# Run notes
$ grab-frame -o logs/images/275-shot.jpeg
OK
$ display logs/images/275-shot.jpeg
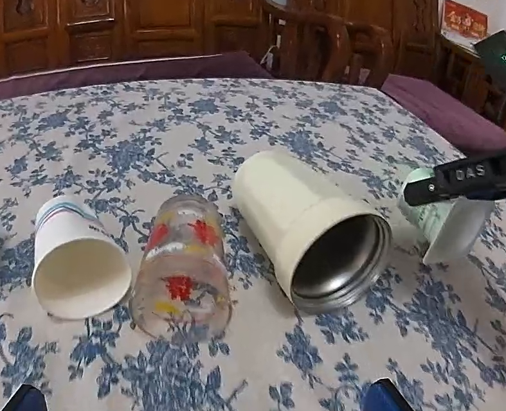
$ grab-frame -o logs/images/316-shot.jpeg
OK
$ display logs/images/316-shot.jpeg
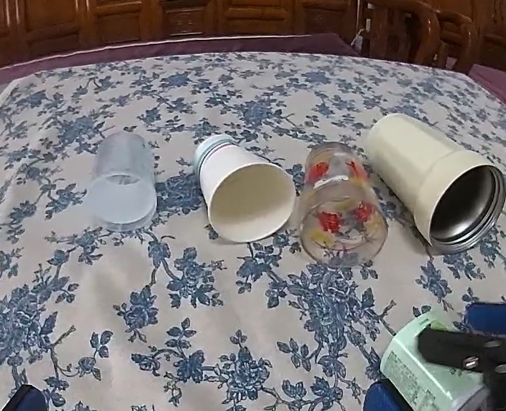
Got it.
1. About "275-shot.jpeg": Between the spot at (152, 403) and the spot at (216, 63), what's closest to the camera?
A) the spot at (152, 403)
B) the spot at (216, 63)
A
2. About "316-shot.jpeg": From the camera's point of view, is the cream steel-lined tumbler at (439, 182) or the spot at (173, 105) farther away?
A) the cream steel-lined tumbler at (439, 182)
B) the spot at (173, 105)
B
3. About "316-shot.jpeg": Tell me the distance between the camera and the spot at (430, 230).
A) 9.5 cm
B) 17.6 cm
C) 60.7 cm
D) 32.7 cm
D
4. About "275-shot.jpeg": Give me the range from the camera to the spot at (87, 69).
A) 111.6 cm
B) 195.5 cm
A
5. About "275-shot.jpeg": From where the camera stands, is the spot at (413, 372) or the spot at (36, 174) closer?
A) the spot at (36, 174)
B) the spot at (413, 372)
B
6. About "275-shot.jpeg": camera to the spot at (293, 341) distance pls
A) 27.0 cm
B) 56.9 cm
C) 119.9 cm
A
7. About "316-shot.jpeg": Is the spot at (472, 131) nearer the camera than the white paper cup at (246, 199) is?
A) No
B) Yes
A
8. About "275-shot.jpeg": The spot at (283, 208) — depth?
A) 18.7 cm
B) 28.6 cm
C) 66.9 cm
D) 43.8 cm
B
